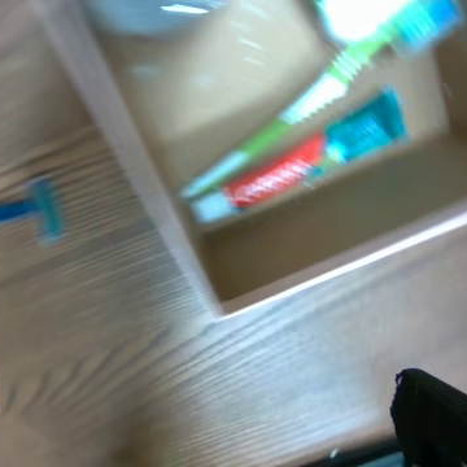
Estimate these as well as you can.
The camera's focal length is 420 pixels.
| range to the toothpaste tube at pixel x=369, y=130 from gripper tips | 9.2 inches |
